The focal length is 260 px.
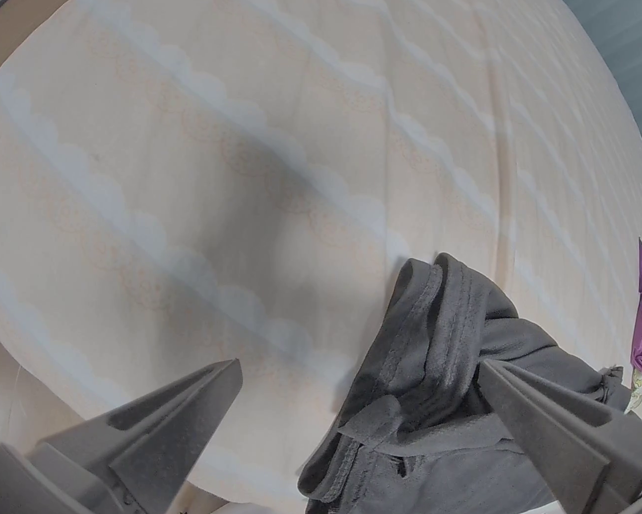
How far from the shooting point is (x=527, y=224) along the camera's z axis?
7.14 inches

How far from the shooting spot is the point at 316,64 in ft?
0.45

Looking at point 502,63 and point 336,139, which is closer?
point 336,139

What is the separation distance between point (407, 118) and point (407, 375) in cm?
16.1

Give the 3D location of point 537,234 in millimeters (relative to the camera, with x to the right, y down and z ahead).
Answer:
(197, -19, 185)

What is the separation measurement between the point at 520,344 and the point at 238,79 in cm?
25.5

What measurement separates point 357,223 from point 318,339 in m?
0.07

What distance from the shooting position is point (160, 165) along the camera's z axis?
0.369 feet

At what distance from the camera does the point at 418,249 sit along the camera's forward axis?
148 millimetres

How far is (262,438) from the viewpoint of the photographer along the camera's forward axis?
0.12 metres

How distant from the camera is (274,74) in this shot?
5.13 inches

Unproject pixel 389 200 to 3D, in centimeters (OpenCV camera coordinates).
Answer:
(3.9, -3.3, 14.5)

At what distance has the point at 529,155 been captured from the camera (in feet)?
0.62

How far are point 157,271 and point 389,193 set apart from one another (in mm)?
128

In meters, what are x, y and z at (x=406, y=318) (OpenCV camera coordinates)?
(0.046, 0.034, 0.133)

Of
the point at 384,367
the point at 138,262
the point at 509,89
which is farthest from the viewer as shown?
the point at 509,89

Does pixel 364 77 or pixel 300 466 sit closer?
pixel 300 466

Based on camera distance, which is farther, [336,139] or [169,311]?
[336,139]

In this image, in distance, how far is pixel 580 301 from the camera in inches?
8.19

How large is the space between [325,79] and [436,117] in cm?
8.6

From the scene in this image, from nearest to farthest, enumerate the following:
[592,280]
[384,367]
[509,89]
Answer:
[384,367] < [509,89] < [592,280]

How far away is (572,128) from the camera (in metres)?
0.23

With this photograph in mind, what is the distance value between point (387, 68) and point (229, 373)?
0.20 meters
